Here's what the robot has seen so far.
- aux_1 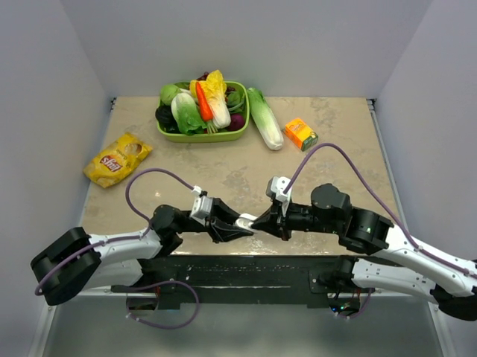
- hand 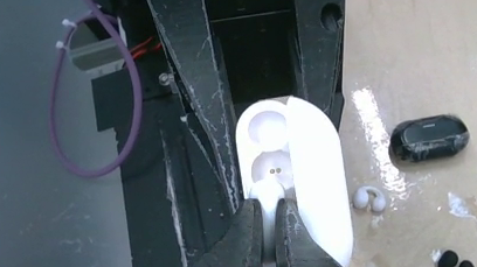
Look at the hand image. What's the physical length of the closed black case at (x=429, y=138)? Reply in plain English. Roughly 67mm at its longest.
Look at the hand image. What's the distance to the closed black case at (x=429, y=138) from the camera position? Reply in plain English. Roughly 395mm from the viewpoint.
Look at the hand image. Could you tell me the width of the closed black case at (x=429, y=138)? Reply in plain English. The closed black case at (x=429, y=138): about 36mm.
